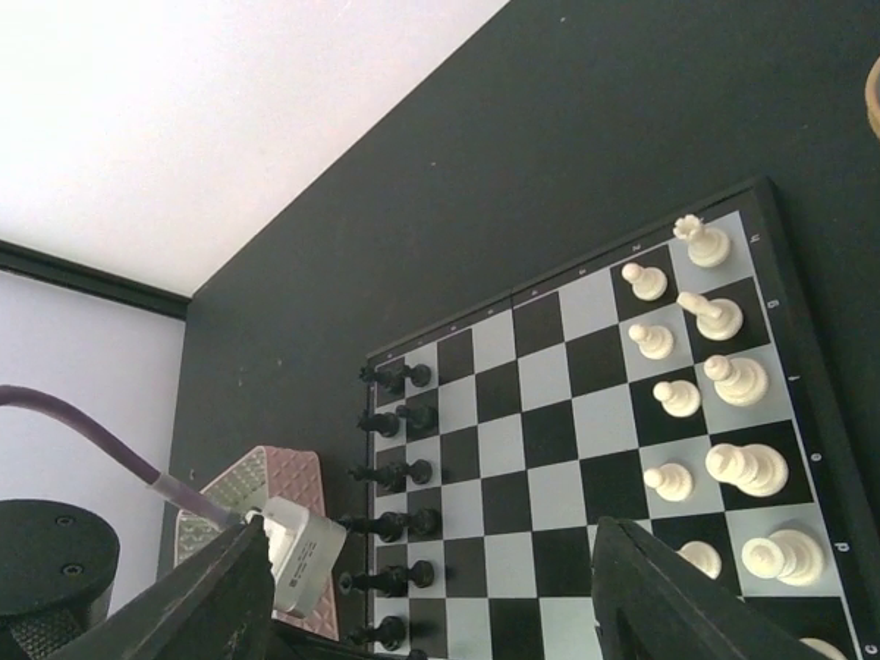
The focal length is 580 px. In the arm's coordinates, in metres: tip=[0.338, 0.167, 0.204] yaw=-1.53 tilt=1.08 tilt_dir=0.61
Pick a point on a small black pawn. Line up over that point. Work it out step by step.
Small black pawn: at (383, 424)
Going straight down, the gripper lands at: (741, 568)
Offset right in the picture ≈ -0.216 m
Offset up in the picture ≈ 0.096 m
Picture right, in the arm's axes = (cos(yaw), sin(yaw)) = (cos(-1.53), sin(-1.53)) = (0.041, -0.999)
Picture up, in the arm's axes = (-sin(yaw), cos(yaw)) = (0.999, 0.041)
Move = offset right × picture right + offset up × picture up = -0.216 × (0.041, -0.999) + 0.096 × (0.999, 0.041) = (0.087, 0.220) m
Goal = tip + move = (0.338, 0.167) + (0.087, 0.220) = (0.425, 0.387) m
Length of the move = √(0.087² + 0.220²) = 0.237 m
Lined up before moving (within 0.02 m)? 0.237 ≥ 0.02, so no
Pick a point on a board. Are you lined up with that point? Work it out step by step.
Board: at (540, 448)
Going straight down, the gripper lands at: (741, 568)
Offset right in the picture ≈ -0.101 m
Offset up in the picture ≈ 0.062 m
Picture right, in the arm's axes = (cos(yaw), sin(yaw)) = (cos(-1.53), sin(-1.53)) = (0.041, -0.999)
Picture up, in the arm's axes = (-sin(yaw), cos(yaw)) = (0.999, 0.041)
Move = offset right × picture right + offset up × picture up = -0.101 × (0.041, -0.999) + 0.062 × (0.999, 0.041) = (0.058, 0.103) m
Goal = tip + move = (0.338, 0.167) + (0.058, 0.103) = (0.396, 0.270) m
Length of the move = √(0.058² + 0.103²) = 0.118 m
Lined up (within 0.02 m)? 0.118 ≥ 0.02, so no
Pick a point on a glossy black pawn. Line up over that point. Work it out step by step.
Glossy black pawn: at (389, 631)
Going straight down, the gripper lands at: (741, 568)
Offset right in the picture ≈ -0.211 m
Offset up in the picture ≈ -0.029 m
Picture right, in the arm's axes = (cos(yaw), sin(yaw)) = (cos(-1.53), sin(-1.53)) = (0.041, -0.999)
Picture up, in the arm's axes = (-sin(yaw), cos(yaw)) = (0.999, 0.041)
Move = offset right × picture right + offset up × picture up = -0.211 × (0.041, -0.999) + (-0.029) × (0.999, 0.041) = (-0.038, 0.210) m
Goal = tip + move = (0.338, 0.167) + (-0.038, 0.210) = (0.300, 0.377) m
Length of the move = √((-0.038)² + 0.210²) = 0.213 m
Lined up before moving (within 0.02 m)? 0.213 ≥ 0.02, so no
